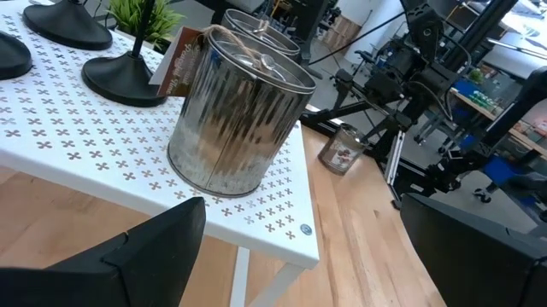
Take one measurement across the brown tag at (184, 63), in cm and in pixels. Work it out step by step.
Real size ≈ 4.9 cm
Edges: (172, 96), (197, 29)
Apparent size = √((197 - 172)² + (96 - 29)²) = 72 px
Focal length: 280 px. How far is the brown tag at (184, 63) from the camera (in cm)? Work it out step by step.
Distance = focal length × real size / apparent size = 280 × 4.9 / 72 = 19.1 cm
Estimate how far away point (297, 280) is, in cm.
34.5
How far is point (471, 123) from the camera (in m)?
3.635
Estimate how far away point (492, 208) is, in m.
3.549
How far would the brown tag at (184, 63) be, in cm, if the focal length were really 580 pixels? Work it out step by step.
Distance = focal length × real size / apparent size = 580 × 4.9 / 72 = 39.5 cm
